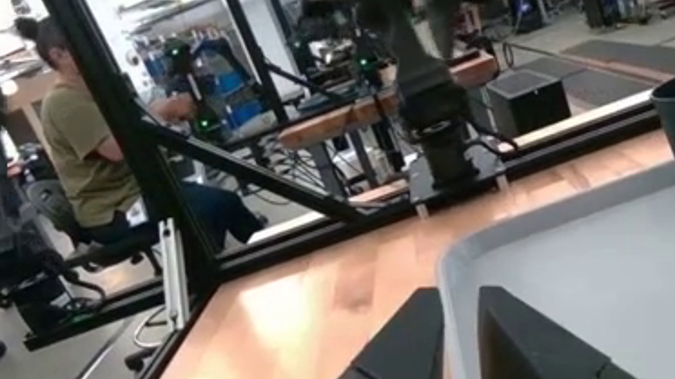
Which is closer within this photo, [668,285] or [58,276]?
[668,285]

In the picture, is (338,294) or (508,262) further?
(338,294)

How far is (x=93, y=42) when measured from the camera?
0.725 m

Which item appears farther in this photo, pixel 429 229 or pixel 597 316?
pixel 429 229

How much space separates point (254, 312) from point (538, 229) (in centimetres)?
31.7

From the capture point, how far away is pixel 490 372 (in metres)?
0.092

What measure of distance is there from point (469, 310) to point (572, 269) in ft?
0.303

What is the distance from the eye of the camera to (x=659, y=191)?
525mm

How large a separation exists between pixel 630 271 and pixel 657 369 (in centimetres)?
12.2

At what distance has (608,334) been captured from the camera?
14.36 inches

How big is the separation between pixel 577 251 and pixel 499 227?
0.090 metres

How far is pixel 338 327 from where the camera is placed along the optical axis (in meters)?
0.541

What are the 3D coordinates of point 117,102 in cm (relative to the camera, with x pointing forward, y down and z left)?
(73.8, -10.3, 25.8)

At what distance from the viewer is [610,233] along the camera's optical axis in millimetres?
492

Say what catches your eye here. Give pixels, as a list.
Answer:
- person (69, 120)

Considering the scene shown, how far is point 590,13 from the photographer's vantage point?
16.783ft

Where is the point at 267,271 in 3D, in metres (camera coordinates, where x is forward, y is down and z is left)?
(0.771, 0.106, 0.087)

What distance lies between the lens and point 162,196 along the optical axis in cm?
76.4
